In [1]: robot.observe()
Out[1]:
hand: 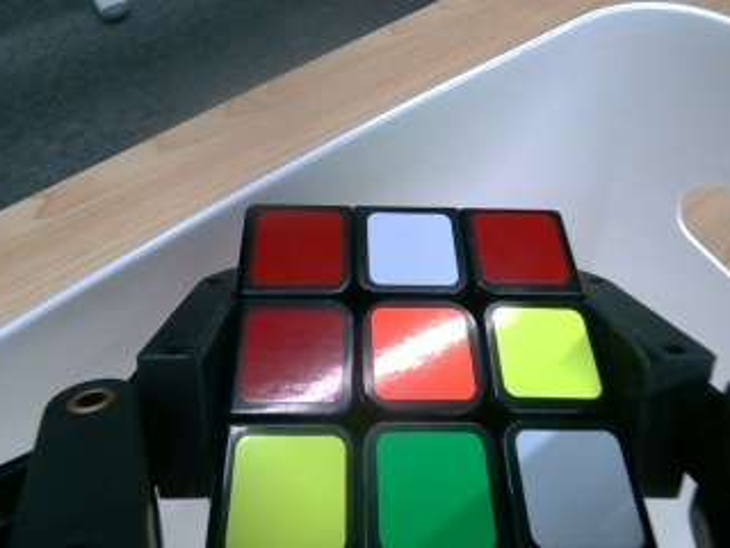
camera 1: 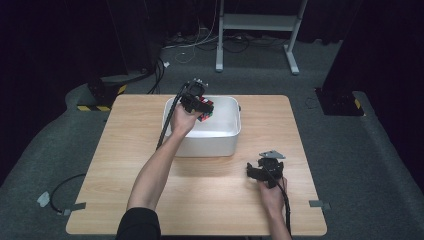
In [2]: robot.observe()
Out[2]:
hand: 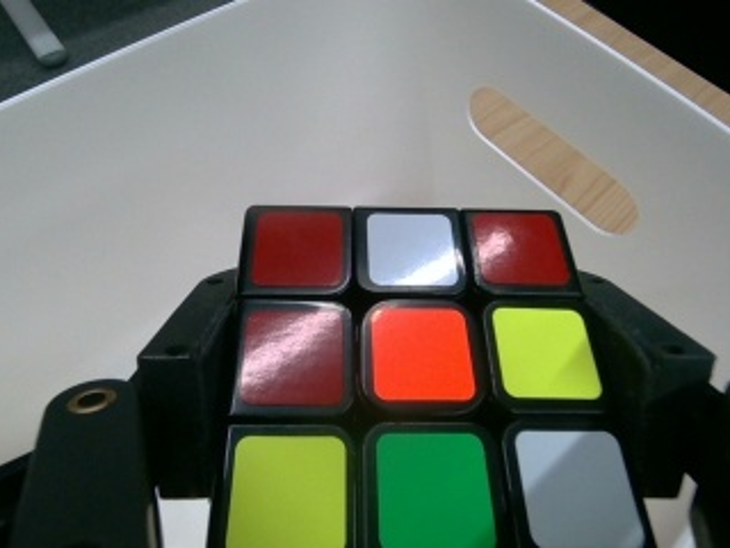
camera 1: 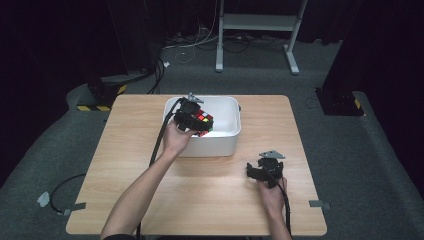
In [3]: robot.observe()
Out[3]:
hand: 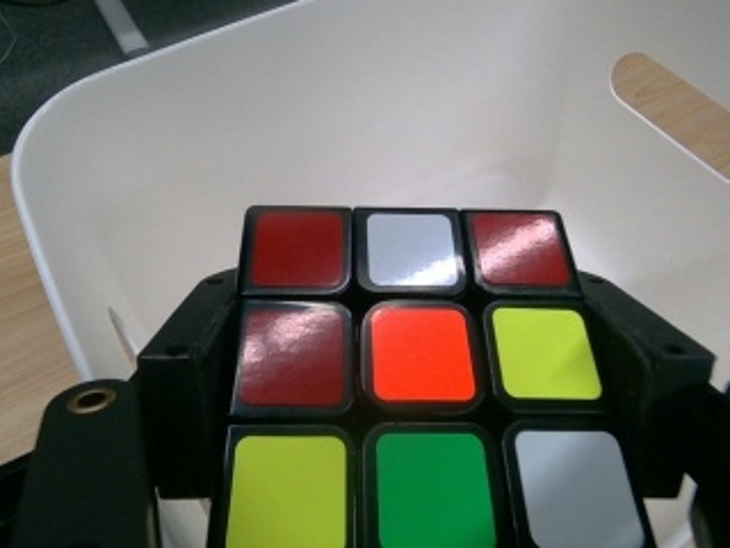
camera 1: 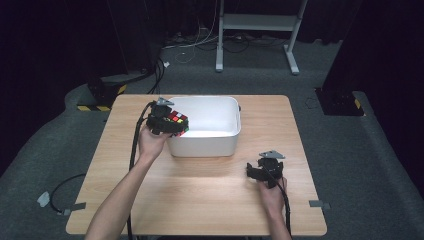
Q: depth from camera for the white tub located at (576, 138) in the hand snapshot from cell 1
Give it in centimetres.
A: roughly 16.7 centimetres
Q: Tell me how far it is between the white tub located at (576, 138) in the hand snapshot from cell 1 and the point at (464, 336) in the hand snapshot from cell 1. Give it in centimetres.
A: roughly 11.5 centimetres
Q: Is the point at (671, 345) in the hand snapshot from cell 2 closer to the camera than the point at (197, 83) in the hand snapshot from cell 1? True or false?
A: true
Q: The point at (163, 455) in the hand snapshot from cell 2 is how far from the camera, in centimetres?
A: roughly 7.2 centimetres
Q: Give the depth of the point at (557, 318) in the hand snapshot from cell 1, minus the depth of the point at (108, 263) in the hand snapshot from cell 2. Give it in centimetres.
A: -10.9 centimetres
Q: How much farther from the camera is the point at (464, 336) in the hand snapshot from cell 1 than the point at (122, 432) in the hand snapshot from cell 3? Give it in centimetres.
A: 2.3 centimetres
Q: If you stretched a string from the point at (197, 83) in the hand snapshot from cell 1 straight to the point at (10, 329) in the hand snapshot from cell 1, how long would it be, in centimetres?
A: roughly 119.3 centimetres
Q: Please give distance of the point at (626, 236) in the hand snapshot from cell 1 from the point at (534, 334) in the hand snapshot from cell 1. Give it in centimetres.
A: roughly 13.5 centimetres
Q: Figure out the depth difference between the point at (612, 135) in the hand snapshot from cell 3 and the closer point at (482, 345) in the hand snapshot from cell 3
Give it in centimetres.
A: roughly 18.1 centimetres
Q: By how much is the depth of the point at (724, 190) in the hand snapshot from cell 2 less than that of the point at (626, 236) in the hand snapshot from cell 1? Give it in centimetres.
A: 4.1 centimetres
